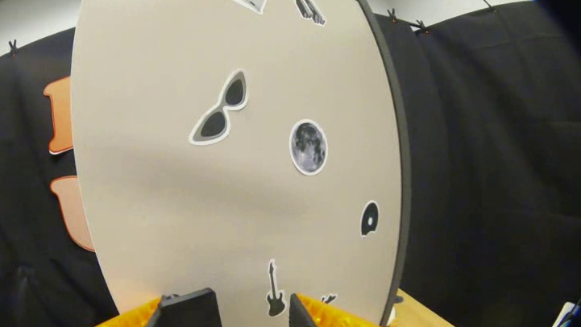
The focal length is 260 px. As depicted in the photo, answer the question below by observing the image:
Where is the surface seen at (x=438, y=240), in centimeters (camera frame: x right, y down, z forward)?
(65.3, 33.8, 95.6)

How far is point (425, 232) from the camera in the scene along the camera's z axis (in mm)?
942

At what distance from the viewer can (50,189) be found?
55.5 cm

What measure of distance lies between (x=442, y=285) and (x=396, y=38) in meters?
1.251

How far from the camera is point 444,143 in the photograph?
960 mm

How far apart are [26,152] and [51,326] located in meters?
0.729

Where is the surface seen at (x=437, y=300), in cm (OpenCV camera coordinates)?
(77.4, 70.3, 97.0)

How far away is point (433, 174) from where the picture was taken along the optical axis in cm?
94.6

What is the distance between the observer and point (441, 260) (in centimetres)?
96.3

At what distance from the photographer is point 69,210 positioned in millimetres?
558

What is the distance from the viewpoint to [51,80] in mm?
583

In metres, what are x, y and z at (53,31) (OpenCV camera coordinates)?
(-0.947, -0.733, 0.649)

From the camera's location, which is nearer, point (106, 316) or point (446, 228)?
point (106, 316)

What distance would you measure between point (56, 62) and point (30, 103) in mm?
195

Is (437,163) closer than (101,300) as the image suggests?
No

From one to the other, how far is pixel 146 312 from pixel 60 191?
2.446 feet

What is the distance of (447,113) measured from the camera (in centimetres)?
96.8

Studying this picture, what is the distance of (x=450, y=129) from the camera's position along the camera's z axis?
0.966m

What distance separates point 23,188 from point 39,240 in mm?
209

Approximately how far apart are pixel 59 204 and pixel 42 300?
0.427 metres

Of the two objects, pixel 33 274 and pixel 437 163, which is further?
pixel 437 163
